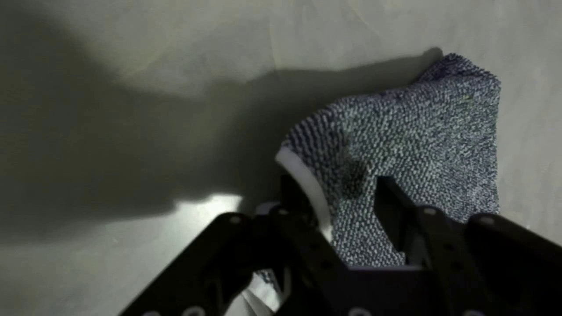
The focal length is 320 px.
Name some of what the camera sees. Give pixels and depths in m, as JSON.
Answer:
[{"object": "towel", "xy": [426, 149], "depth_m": 0.184}]

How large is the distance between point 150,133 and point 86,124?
0.024m

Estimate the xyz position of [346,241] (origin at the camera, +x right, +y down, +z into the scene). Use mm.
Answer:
(34, 44, 171)

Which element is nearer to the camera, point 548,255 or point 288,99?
point 548,255

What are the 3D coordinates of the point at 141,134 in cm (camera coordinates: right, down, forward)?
(-6.1, -1.1, 14.0)

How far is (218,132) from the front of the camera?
0.521ft

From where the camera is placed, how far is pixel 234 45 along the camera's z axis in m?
0.156

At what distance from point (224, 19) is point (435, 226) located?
0.126 m

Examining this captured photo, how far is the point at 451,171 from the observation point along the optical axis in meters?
0.206

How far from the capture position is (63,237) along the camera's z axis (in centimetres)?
13.1

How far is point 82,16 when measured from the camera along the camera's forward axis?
0.398 ft

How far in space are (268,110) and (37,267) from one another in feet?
0.400

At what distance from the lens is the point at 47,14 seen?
0.116 m

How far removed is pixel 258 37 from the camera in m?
0.162

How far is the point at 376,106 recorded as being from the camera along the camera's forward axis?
6.26 inches

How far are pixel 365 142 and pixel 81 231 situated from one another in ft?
0.435

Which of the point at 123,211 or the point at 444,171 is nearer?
the point at 123,211

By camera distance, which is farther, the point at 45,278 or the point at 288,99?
the point at 288,99
